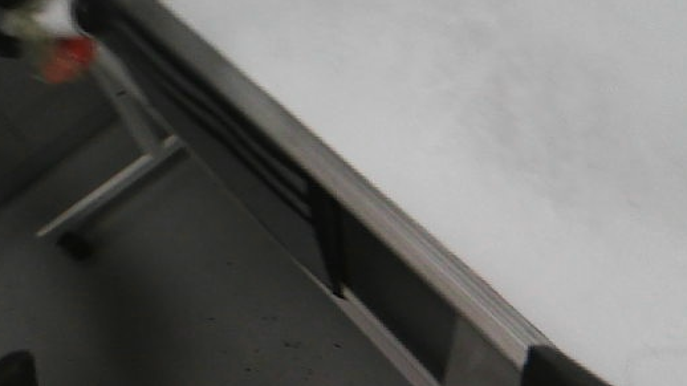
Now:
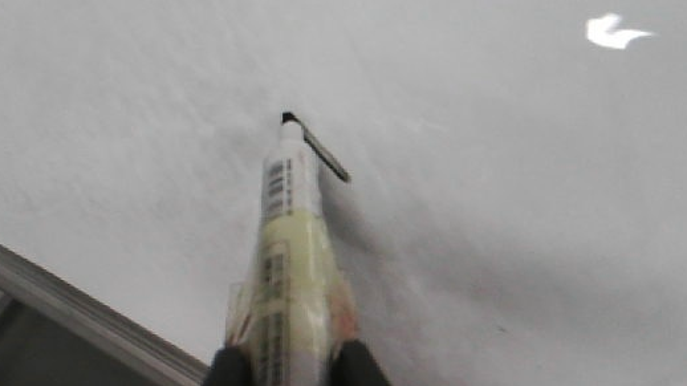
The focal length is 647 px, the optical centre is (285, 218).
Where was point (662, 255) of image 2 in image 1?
out of view
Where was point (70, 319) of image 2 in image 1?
[287, 148]
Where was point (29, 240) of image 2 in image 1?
[277, 83]
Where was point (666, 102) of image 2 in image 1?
out of view
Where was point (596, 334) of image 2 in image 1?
out of view
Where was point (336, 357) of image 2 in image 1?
on the gripper
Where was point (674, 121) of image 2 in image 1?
out of view
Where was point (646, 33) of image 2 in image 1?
out of view
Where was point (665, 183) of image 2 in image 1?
out of view
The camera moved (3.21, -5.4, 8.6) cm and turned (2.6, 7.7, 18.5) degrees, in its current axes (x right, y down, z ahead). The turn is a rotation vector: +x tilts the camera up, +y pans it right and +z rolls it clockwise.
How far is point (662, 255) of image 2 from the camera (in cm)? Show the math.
Match in image 1: out of view, so can't triangulate
Estimated depth ~ 15.0 cm
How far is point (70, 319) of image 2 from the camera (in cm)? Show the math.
Match in image 1: (287, 148)
Lens distortion: small
Without the rotation = (287, 148) rotated by (-2.6, -7.7, -18.5) degrees = (183, 194)
Parallax in y = 194 - 319 = -125 px
Pixels from centre = 194 - 218 = -24 px
Depth = (focal length * move down - pixels from centre * move ahead) / parallax = (647 * (-5.4) - (-24) * 8.6) / (-125) = (-3493.8 - (-206.4)) / (-125) = -3287.4 / (-125) = 26.3 cm
